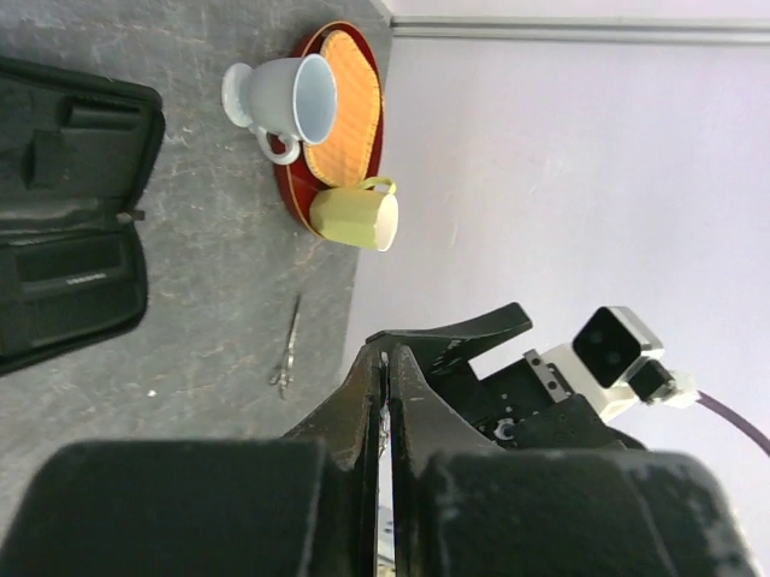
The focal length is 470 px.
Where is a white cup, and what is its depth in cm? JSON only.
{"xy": [283, 102], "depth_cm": 45.0}
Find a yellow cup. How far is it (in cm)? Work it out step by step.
Position in the image: (355, 216)
Edges: (309, 213), (397, 213)
Span in the image = 397 - 309 = 88 px
True span ≈ 12.5 cm
Depth = focal length × true span / span in the image = 470 × 12.5 / 88 = 66.8 cm
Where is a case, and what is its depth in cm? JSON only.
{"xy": [72, 241], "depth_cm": 35.5}
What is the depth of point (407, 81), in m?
0.874
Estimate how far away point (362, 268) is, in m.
0.917
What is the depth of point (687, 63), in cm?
72.8
